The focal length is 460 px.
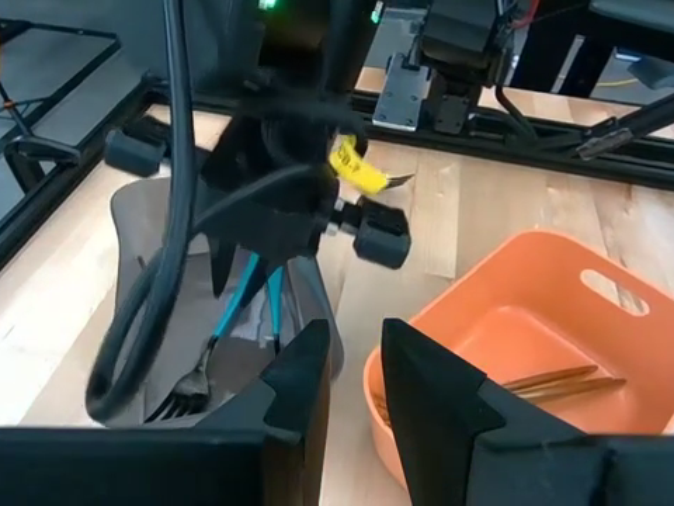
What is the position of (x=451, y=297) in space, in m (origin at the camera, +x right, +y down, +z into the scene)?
(0.073, 0.029, 0.297)

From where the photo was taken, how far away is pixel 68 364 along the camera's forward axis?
31.9cm

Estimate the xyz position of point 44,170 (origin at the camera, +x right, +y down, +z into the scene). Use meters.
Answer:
(-0.302, -0.085, 0.450)

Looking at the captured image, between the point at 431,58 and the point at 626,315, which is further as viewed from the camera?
the point at 431,58

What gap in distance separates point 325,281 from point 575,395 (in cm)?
20.5

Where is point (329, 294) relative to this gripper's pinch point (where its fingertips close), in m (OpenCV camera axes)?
(-0.011, 0.015, 0.272)

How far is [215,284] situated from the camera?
0.975 feet

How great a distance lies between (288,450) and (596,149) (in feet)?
1.767

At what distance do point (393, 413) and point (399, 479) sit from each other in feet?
0.727

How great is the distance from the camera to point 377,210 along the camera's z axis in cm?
25.9

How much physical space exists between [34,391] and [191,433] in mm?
347

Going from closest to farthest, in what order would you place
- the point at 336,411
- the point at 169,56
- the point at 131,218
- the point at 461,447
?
1. the point at 461,447
2. the point at 169,56
3. the point at 336,411
4. the point at 131,218

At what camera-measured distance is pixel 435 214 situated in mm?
458

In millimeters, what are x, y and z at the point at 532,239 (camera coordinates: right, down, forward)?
(140, -9, 333)

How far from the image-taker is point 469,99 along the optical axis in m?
0.492

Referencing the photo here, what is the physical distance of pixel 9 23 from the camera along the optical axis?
2.606m

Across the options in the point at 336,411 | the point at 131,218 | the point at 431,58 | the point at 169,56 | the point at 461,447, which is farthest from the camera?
the point at 431,58

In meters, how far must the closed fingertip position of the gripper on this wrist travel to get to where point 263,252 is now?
0.124

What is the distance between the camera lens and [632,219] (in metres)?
0.473

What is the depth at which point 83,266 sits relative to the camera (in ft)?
1.248

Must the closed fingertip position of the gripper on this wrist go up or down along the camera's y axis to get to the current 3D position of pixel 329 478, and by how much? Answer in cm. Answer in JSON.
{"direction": "down", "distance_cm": 12.2}

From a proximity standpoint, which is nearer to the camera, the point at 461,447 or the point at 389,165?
the point at 461,447

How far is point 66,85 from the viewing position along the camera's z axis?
7.149ft

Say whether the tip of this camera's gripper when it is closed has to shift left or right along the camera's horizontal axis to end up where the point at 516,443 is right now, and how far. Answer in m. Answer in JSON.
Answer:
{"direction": "right", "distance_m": 0.017}

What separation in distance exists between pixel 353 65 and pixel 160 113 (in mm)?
394

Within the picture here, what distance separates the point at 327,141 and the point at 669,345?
26.6 cm

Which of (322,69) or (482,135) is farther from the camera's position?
(482,135)
